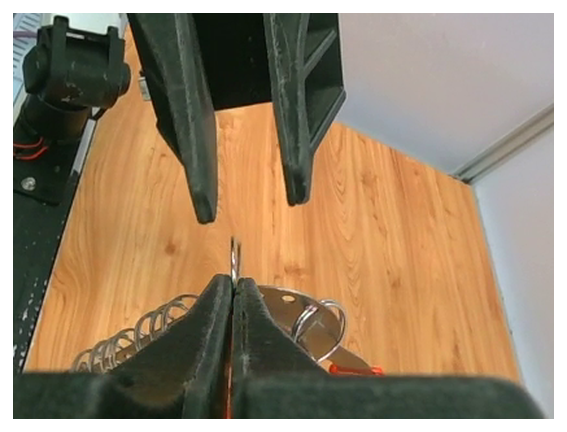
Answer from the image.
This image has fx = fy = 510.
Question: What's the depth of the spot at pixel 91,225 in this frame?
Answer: 0.526 m

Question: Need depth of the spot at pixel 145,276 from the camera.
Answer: 0.531 m

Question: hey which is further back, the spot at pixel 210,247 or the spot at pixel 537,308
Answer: the spot at pixel 537,308

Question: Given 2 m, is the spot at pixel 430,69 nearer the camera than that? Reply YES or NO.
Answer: YES

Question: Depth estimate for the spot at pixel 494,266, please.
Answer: 0.927 m

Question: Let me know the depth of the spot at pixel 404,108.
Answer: 0.934 m

